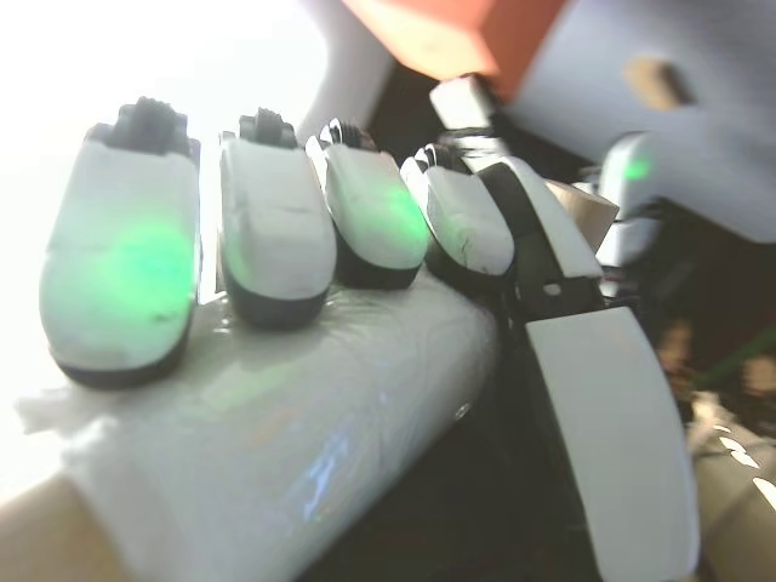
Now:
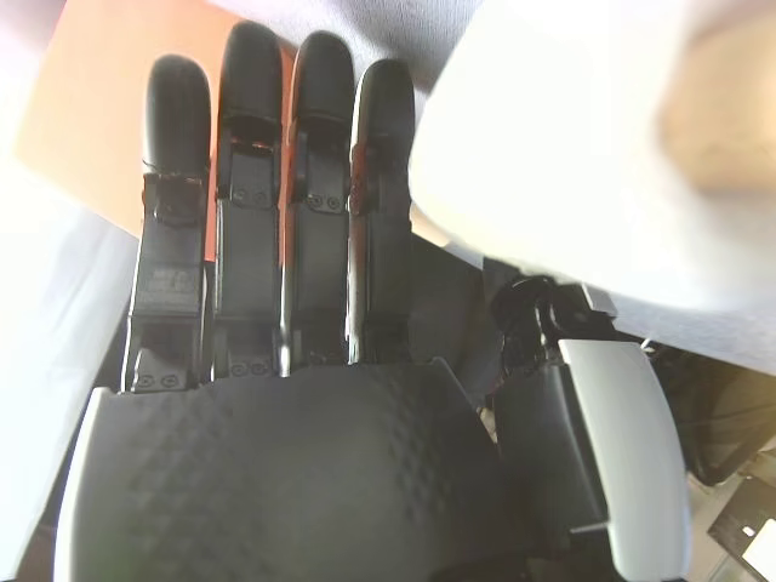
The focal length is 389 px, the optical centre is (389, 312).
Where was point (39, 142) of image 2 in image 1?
out of view
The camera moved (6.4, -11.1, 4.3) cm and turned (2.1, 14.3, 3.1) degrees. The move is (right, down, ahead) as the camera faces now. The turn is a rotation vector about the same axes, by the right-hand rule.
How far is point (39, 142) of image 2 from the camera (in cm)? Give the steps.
Same point in image 1: out of view, so can't triangulate
Depth ≈ 15.2 cm
